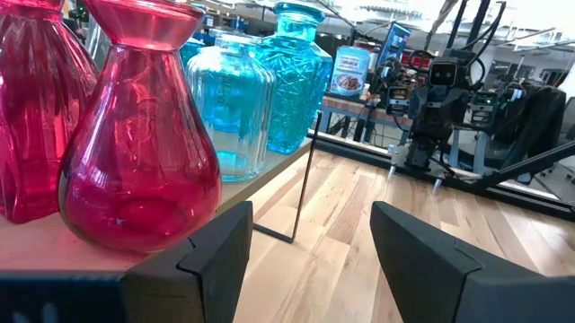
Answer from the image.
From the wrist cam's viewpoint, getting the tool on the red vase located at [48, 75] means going up.
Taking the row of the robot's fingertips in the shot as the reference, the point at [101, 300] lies below it.
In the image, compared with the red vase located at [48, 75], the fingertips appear lower.
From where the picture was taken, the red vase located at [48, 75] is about 13 centimetres away.
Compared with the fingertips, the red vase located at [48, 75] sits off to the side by 12 centimetres to the left.
